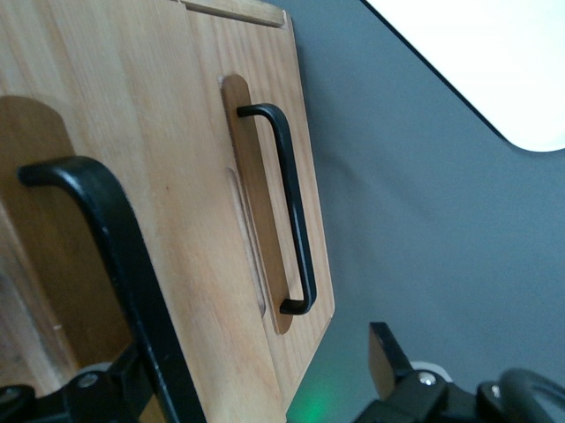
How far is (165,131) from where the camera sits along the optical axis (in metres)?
0.170

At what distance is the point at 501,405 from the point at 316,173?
0.303 meters

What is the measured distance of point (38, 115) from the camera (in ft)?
0.373

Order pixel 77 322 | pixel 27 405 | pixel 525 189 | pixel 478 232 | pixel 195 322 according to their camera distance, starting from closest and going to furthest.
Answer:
pixel 27 405
pixel 77 322
pixel 195 322
pixel 525 189
pixel 478 232

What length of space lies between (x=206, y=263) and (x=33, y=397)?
105 millimetres

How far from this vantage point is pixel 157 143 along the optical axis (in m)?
0.165

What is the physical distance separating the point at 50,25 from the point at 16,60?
0.020 m

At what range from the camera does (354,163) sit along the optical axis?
350 millimetres

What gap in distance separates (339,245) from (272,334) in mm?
154

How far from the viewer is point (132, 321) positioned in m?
0.111

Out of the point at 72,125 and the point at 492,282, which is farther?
the point at 492,282

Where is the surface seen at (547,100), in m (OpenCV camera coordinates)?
(0.203, -0.086, 0.261)

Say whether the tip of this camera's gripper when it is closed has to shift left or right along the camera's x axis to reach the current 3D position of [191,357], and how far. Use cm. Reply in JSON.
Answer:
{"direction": "left", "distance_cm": 4.1}

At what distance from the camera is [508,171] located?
294 millimetres

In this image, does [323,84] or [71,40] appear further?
[323,84]

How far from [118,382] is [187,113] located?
0.134m

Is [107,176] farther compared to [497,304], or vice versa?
[497,304]

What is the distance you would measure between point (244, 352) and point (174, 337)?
0.384 feet

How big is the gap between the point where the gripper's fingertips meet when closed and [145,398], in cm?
5.5

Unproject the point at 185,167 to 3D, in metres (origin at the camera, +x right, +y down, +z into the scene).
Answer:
(-0.054, -0.024, 0.183)

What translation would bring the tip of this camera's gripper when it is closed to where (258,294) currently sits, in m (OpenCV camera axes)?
(-0.011, 0.008, 0.097)

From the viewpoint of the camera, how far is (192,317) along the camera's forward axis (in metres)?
0.183

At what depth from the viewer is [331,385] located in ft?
1.596

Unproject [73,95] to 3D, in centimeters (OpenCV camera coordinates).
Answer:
(-8.0, -4.4, 12.7)

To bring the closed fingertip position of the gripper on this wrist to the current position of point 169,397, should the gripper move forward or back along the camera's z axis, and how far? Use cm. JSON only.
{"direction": "back", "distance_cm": 3.3}

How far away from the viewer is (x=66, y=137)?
12.2cm

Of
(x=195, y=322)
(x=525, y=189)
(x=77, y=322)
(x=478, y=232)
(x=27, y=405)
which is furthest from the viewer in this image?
(x=478, y=232)
